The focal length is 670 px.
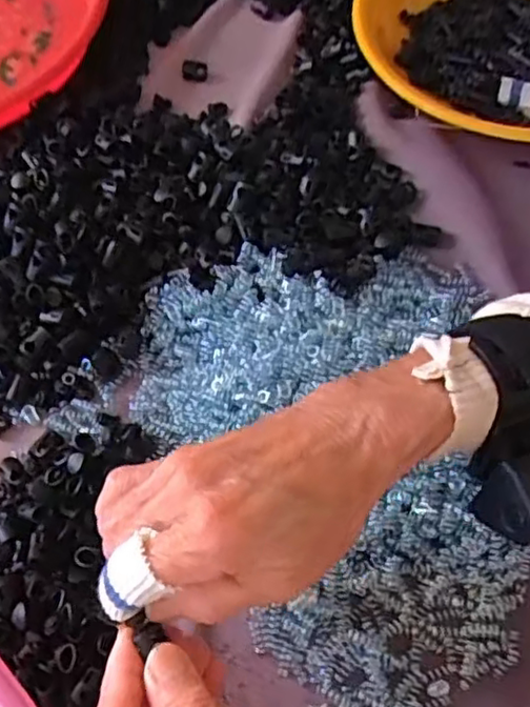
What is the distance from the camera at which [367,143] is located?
0.516 meters

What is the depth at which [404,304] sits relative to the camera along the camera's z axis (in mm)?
434

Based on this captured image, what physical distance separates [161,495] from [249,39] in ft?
1.520

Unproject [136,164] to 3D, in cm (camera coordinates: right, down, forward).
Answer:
(-8.9, -12.8, 47.3)

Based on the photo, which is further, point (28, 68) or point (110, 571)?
point (28, 68)

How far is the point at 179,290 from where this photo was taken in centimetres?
42.2

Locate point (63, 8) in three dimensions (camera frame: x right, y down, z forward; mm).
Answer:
(-163, -274, 563)

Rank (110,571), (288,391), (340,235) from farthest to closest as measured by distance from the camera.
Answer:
(340,235), (288,391), (110,571)

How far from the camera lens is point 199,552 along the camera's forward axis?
22.5cm

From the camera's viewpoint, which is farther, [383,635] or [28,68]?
[28,68]

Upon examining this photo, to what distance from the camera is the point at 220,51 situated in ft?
1.896

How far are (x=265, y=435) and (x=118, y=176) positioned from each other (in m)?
0.281

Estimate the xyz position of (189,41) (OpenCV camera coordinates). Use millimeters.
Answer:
(-63, -250, 576)

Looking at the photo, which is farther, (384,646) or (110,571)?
(384,646)

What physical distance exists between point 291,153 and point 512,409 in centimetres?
27.9

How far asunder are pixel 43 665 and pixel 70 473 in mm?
103

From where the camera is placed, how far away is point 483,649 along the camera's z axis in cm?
33.5

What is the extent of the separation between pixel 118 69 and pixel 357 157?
7.88 inches

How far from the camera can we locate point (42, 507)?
0.342 metres

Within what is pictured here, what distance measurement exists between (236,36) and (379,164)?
0.598ft

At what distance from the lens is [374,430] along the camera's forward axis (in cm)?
26.1

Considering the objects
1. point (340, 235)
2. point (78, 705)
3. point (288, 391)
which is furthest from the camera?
point (340, 235)

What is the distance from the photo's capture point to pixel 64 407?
396mm
